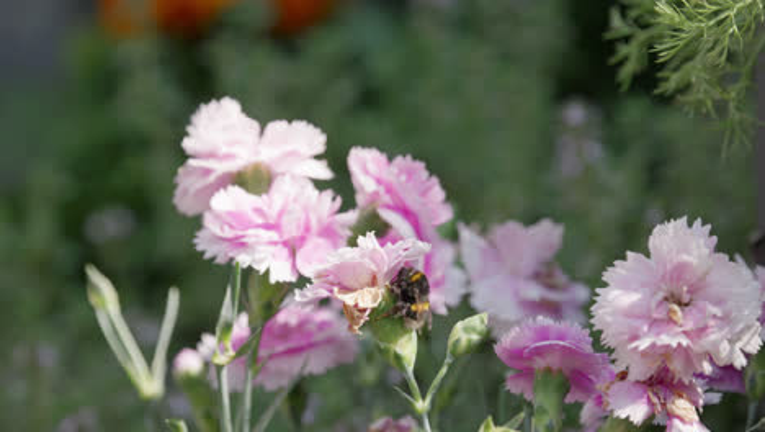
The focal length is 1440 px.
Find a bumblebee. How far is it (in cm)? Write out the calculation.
Pixel: (411, 297)
Opposite edges: (406, 267), (417, 329)
Apparent size = sqrt((417 - 406)**2 + (329 - 267)**2) = 63 px
Actual size ~ 1.6 cm
Depth = focal length * actual size / apparent size = 1440 * 1.6 / 63 = 36.6 cm
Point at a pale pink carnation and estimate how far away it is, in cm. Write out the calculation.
Pixel: (679, 306)
Opposite edges: (594, 311), (759, 301)
Apparent size = sqrt((759 - 594)**2 + (311 - 301)**2) = 165 px
Actual size ~ 3.8 cm
Depth = focal length * actual size / apparent size = 1440 * 3.8 / 165 = 33.2 cm
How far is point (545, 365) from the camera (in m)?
0.360
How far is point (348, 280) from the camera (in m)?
0.356
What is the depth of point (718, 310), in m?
0.328
